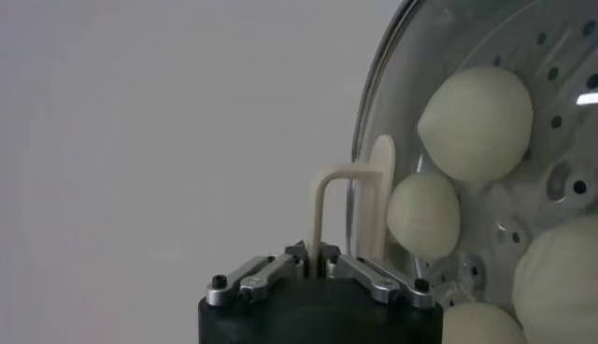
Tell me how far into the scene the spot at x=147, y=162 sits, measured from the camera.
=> about 472 mm
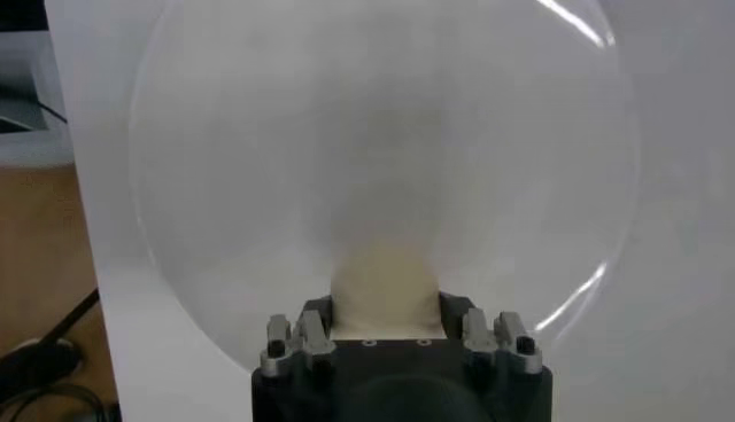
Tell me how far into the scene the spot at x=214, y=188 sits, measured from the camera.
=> about 229 mm
